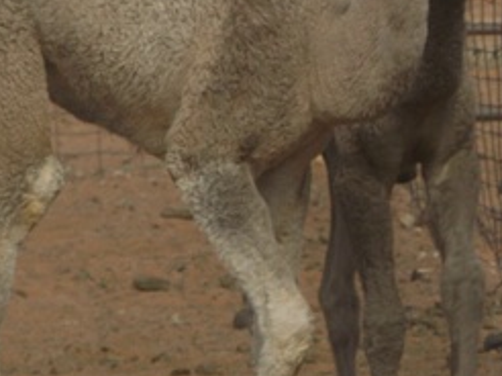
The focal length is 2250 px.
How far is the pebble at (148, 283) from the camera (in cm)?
857.0
